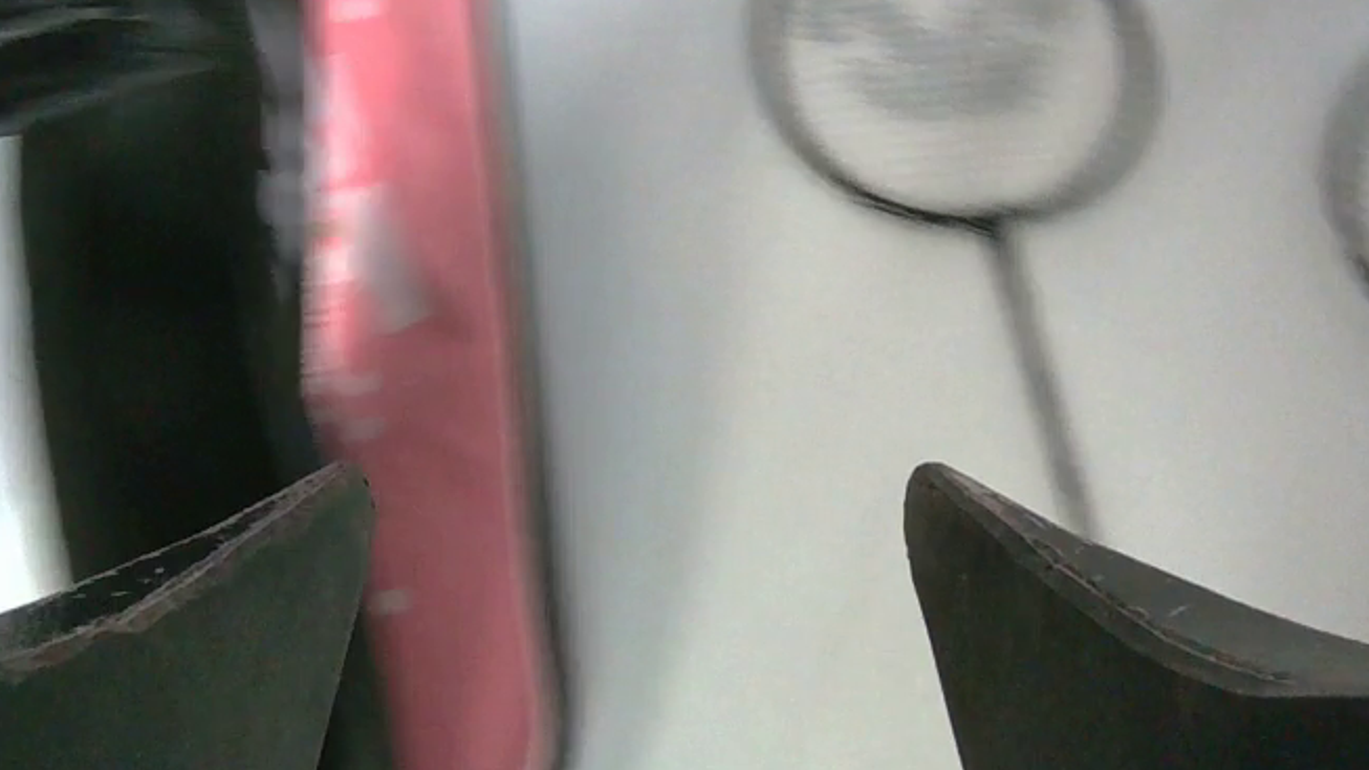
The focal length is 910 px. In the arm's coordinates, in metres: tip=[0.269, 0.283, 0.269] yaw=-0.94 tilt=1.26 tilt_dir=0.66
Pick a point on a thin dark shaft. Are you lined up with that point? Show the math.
Thin dark shaft: pixel (1011, 275)
Where the gripper would land if it went straight down: (693, 636)
Offset right in the image ≈ 0.159 m
Offset up in the image ≈ 0.167 m
Image right, in the arm's axes = (cos(yaw), sin(yaw)) = (cos(-0.94), sin(-0.94)) = (0.590, -0.808)
Image up, in the arm's axes = (-sin(yaw), cos(yaw)) = (0.808, 0.590)
Move = offset right × image right + offset up × image up = 0.159 × (0.590, -0.808) + 0.167 × (0.808, 0.590) = (0.229, -0.030) m
New position = tip + move = (0.269, 0.283) + (0.229, -0.030) = (0.498, 0.253) m
Distance to move = √(0.229² + (-0.030)²) = 0.231 m
Lined up (within 0.02 m)? 0.231 ≥ 0.02, so no
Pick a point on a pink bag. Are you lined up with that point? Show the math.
Pink bag: pixel (418, 370)
Where the gripper would land if it went straight down: (693, 636)
Offset right in the image ≈ -0.122 m
Offset up in the image ≈ 0.115 m
Image right, in the arm's axes = (cos(yaw), sin(yaw)) = (cos(-0.94), sin(-0.94)) = (0.590, -0.808)
Image up, in the arm's axes = (-sin(yaw), cos(yaw)) = (0.808, 0.590)
Move = offset right × image right + offset up × image up = -0.122 × (0.590, -0.808) + 0.115 × (0.808, 0.590) = (0.021, 0.166) m
New position = tip + move = (0.269, 0.283) + (0.021, 0.166) = (0.290, 0.449) m
Distance to move = √(0.021² + 0.166²) = 0.167 m
Lined up (within 0.02 m)? 0.167 ≥ 0.02, so no
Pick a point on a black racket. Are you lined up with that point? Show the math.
Black racket: pixel (954, 51)
Where the gripper would land if it went straight down: (693, 636)
Offset right in the image ≈ 0.149 m
Offset up in the image ≈ 0.301 m
Image right, in the arm's axes = (cos(yaw), sin(yaw)) = (cos(-0.94), sin(-0.94)) = (0.590, -0.808)
Image up, in the arm's axes = (-sin(yaw), cos(yaw)) = (0.808, 0.590)
Move = offset right × image right + offset up × image up = 0.149 × (0.590, -0.808) + 0.301 × (0.808, 0.590) = (0.331, 0.057) m
New position = tip + move = (0.269, 0.283) + (0.331, 0.057) = (0.600, 0.340) m
Distance to move = √(0.331² + 0.057²) = 0.336 m
Lined up (within 0.02 m)? 0.336 ≥ 0.02, so no
